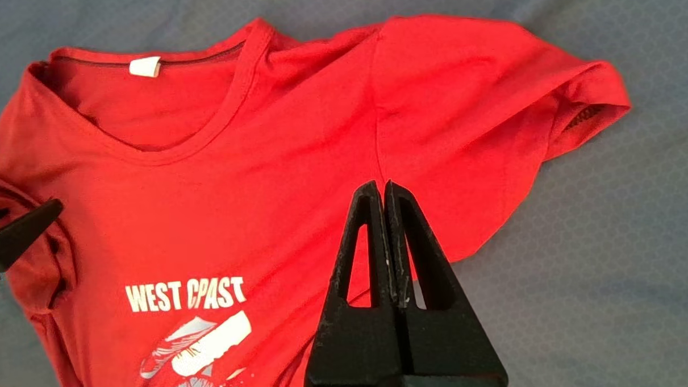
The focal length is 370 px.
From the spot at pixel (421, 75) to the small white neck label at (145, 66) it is 23 centimetres.
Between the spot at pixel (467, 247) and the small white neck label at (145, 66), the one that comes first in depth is the spot at pixel (467, 247).
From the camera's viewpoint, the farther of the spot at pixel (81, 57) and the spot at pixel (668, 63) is the spot at pixel (81, 57).
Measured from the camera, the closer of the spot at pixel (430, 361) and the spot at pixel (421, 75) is the spot at pixel (430, 361).
